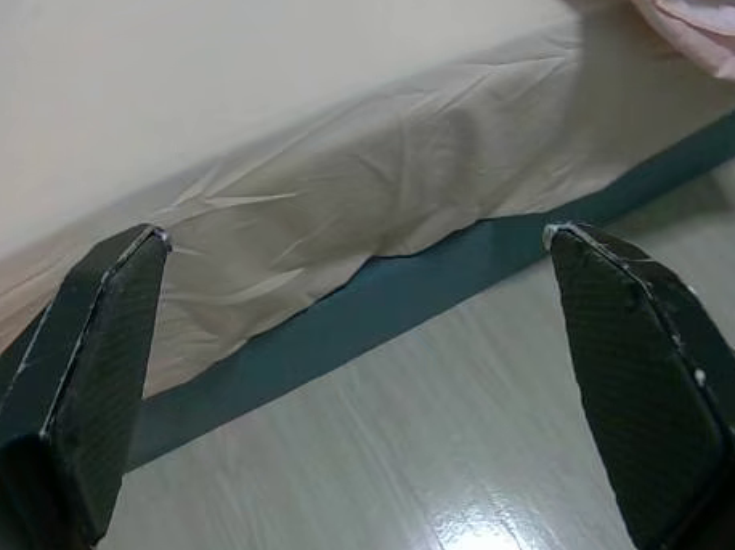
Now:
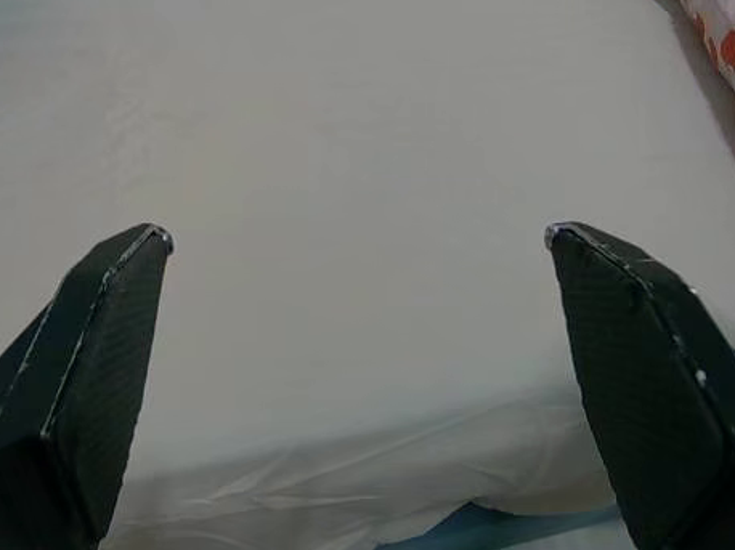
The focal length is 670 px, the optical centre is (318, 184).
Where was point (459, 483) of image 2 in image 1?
[351, 172]
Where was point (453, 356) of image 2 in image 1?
[328, 85]
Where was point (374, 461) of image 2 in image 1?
[286, 156]
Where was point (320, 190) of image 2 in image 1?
[210, 14]
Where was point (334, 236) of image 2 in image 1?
[228, 38]
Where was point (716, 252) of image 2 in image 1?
out of view
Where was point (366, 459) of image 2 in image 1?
[281, 156]
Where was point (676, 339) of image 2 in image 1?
on the gripper
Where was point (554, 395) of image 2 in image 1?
[400, 91]
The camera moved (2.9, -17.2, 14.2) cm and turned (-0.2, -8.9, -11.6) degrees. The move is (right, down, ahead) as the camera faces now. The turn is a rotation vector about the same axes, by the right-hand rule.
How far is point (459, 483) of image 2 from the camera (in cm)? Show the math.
Match in image 1: (351, 172)
Lens distortion: small
Without the rotation = (351, 172) rotated by (0.2, 8.9, 11.6) degrees = (458, 187)
Shift in y = 187 − 483 = -296 px
Pixels from centre = 187 − 184 = 3 px
Depth = (focal length × move down − pixels from centre × move ahead) ÷ shift = (670 × (-17.2) − 3 × 14.2) ÷ (-296) = (-11524 − 42.6) ÷ (-296) = -11566.6 ÷ (-296) = 39.1 cm
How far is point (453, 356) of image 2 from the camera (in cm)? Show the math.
Match in image 1: (328, 85)
Lens distortion: small
Without the rotation = (328, 85) rotated by (0.2, 8.9, 11.6) degrees = (453, 96)
Shift in y = 96 − 356 = -260 px
Pixels from centre = 96 − 184 = -88 px
Depth = (focal length × move down − pixels from centre × move ahead) ÷ shift = (670 × (-17.2) − (-88) × 14.2) ÷ (-260) = (-11524 − (-1249.6)) ÷ (-260) = -10274.4 ÷ (-260) = 39.5 cm
